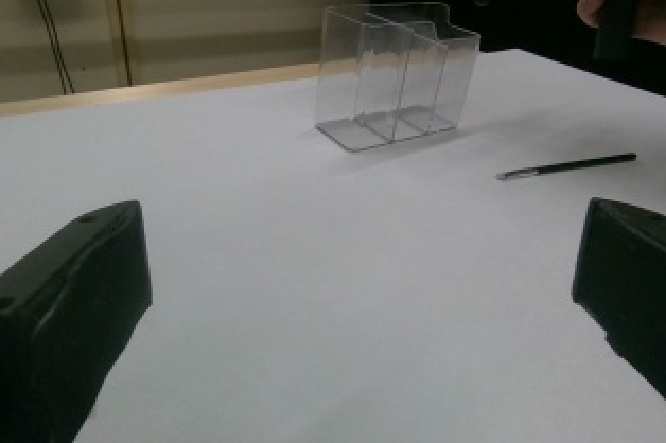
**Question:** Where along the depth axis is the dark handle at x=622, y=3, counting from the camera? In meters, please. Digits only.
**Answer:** 0.334

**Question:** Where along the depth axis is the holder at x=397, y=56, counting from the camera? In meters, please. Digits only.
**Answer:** 0.342

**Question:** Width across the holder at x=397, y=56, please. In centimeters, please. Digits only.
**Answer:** 13.2

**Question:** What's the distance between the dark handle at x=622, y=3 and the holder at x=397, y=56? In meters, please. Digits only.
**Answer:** 0.168

